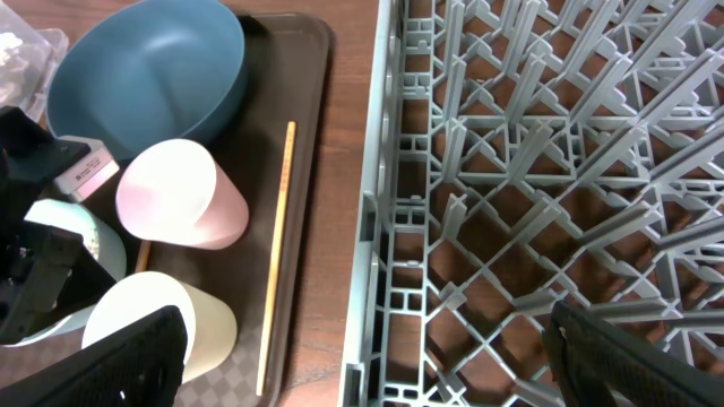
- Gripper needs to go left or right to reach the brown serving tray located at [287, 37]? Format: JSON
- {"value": "left"}
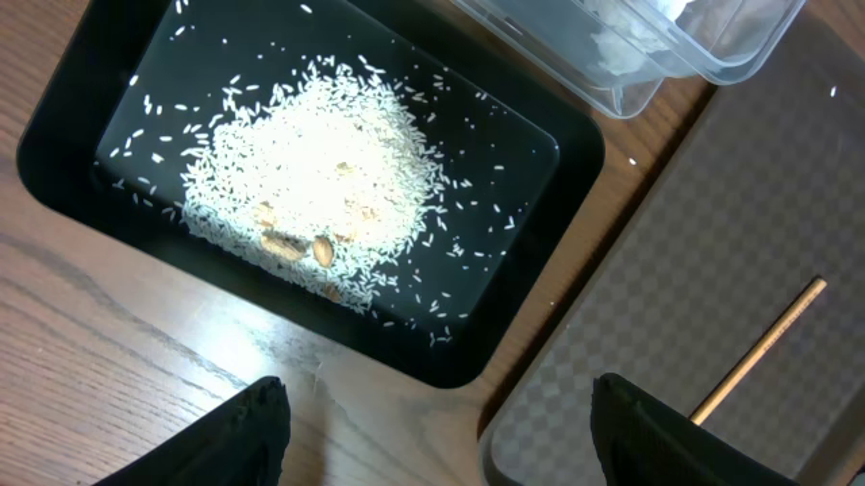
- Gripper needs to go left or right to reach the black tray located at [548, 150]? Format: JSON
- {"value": "right"}
